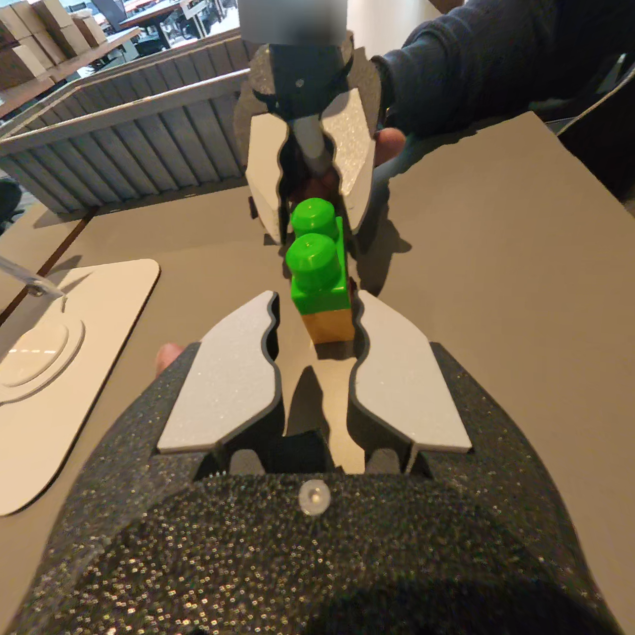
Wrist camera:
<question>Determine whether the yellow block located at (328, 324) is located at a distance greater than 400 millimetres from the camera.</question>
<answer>nope</answer>
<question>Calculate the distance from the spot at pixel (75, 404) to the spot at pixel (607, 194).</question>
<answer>452 millimetres</answer>
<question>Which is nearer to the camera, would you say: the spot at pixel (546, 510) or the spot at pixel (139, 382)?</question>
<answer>the spot at pixel (546, 510)</answer>
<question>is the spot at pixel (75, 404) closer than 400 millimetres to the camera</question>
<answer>yep</answer>
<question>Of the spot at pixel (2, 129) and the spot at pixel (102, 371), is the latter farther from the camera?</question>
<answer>nope</answer>
